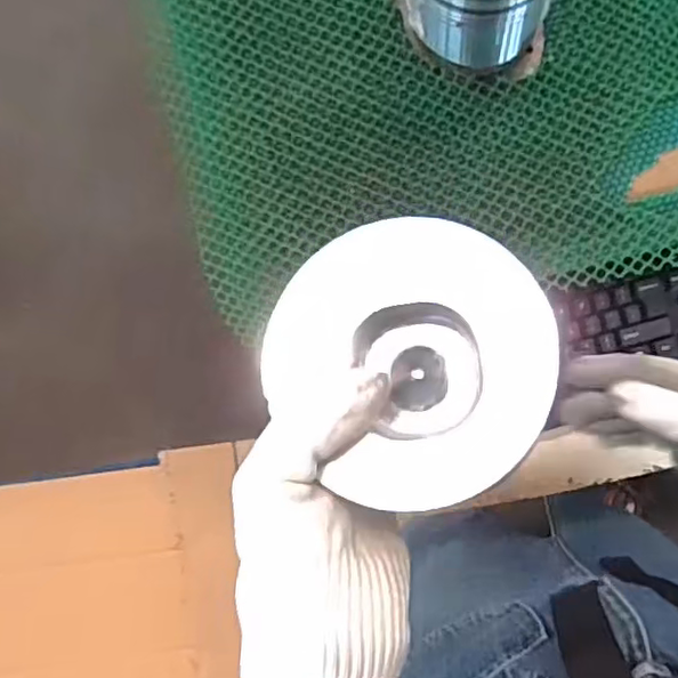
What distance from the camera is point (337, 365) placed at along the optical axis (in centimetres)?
26.8

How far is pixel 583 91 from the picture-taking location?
1.808 ft

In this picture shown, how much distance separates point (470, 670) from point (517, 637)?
3.7cm

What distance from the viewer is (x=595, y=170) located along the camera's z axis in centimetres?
54.7

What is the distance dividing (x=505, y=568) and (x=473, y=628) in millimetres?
161

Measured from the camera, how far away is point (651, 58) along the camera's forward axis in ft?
1.799

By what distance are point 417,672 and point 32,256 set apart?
1.477 metres

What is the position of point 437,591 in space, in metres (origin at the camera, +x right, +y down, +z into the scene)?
(0.097, 0.237, 0.652)

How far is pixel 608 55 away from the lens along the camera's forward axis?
1.808 feet

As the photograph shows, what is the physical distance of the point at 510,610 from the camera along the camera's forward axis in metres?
0.518

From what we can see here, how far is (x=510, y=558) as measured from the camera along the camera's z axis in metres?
0.708

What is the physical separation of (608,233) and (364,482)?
376 millimetres

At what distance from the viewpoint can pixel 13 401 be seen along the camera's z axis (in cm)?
173.8

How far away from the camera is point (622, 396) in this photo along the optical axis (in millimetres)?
357

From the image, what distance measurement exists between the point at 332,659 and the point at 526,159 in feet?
1.397

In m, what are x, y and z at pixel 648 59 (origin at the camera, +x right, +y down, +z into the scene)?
(0.250, -0.222, 0.549)

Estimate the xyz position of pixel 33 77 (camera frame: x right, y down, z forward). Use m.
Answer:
(-0.618, -0.545, 1.650)

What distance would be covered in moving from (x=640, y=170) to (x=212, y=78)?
1.139ft
